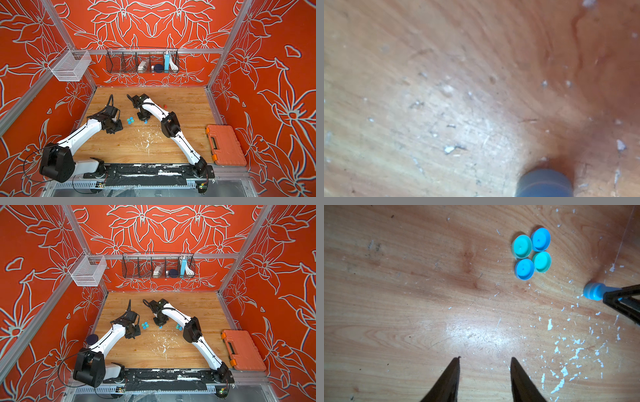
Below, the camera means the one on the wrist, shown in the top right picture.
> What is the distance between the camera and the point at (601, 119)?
9.2 centimetres
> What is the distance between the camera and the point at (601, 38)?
8.2 centimetres
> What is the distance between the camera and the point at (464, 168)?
11.7 centimetres
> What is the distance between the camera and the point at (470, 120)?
10.6 centimetres
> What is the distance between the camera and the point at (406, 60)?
10.3 centimetres
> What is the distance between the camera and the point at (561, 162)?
10.4 centimetres
